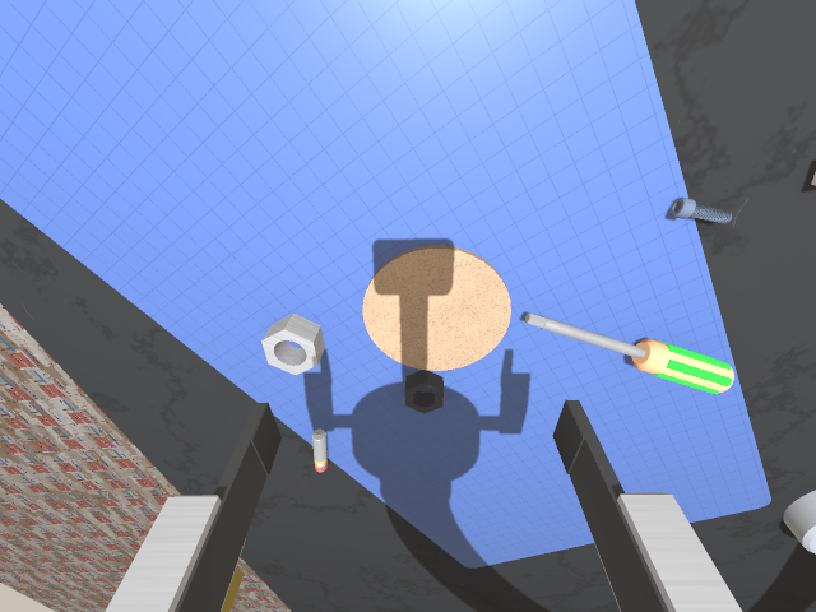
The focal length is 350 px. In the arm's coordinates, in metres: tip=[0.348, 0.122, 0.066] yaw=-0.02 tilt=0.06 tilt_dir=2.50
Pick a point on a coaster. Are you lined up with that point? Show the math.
Coaster: pixel (436, 307)
Going straight down, the gripper lands at: (421, 300)
Offset right in the picture ~ 0.008 m
Offset up in the picture ~ -0.005 m
Picture right, in the arm's axes = (cos(yaw), sin(yaw)) = (cos(-0.02), sin(-0.02)) = (1.000, -0.020)
Picture up, in the arm's axes = (-sin(yaw), cos(yaw)) = (0.020, 1.000)
Move = offset right * picture right + offset up * picture up = 0.008 * (1.000, -0.020) + (-0.005) * (0.020, 1.000) = (0.008, -0.005) m
Goal = tip + move = (0.348, 0.122) + (0.008, -0.005) = (0.356, 0.117) m
Length of the move = sqrt(0.008**2 + (-0.005)**2) = 0.009 m
Lined up (within 0.02 m)? 0.009 < 0.02, so yes
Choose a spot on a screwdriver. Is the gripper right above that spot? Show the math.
Screwdriver: pixel (654, 357)
Going straight down, the gripper lands at: (421, 300)
Offset right in the picture ~ 0.134 m
Offset up in the picture ~ -0.026 m
Picture right, in the arm's axes = (cos(yaw), sin(yaw)) = (cos(-0.02), sin(-0.02)) = (1.000, -0.020)
Picture up, in the arm's axes = (-sin(yaw), cos(yaw)) = (0.020, 1.000)
Move = offset right * picture right + offset up * picture up = 0.134 * (1.000, -0.020) + (-0.026) * (0.020, 1.000) = (0.133, -0.029) m
Goal = tip + move = (0.348, 0.122) + (0.133, -0.029) = (0.481, 0.093) m
Length of the move = sqrt(0.133**2 + (-0.029)**2) = 0.136 m
Lined up (within 0.02 m)? 0.136 >= 0.02, so no
